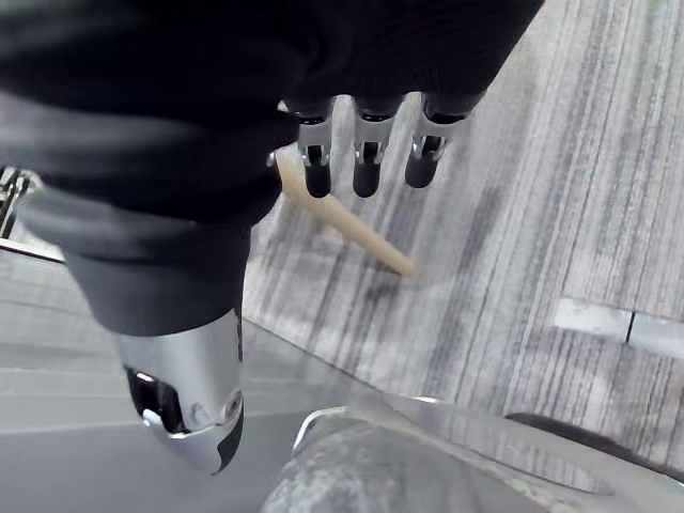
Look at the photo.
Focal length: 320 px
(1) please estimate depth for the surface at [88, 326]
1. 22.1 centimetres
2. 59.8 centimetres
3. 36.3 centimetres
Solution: 3
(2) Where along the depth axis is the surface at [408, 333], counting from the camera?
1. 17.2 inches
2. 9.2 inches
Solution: 1
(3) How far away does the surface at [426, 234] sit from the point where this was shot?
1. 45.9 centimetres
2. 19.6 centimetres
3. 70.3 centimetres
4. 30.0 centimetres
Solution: 1
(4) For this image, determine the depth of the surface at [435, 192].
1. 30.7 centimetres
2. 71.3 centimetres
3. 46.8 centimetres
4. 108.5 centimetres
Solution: 3
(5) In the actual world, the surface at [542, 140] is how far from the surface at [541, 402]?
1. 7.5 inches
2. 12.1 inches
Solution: 2
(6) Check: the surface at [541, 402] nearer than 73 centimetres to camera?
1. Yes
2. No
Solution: 1
